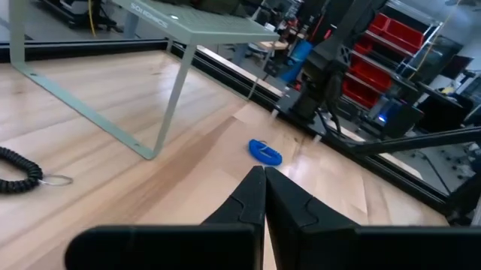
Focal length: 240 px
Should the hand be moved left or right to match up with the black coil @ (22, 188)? From what I can see, left.
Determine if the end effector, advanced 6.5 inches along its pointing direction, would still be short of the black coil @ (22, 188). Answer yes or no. no
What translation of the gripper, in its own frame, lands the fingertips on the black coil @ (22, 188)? It's 7.2 inches left, 1.9 inches down and 2.7 inches forward in the gripper's frame.
